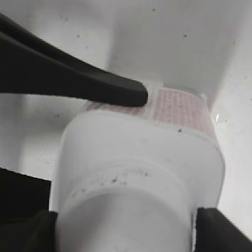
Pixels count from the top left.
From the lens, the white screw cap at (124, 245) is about 102 mm away.
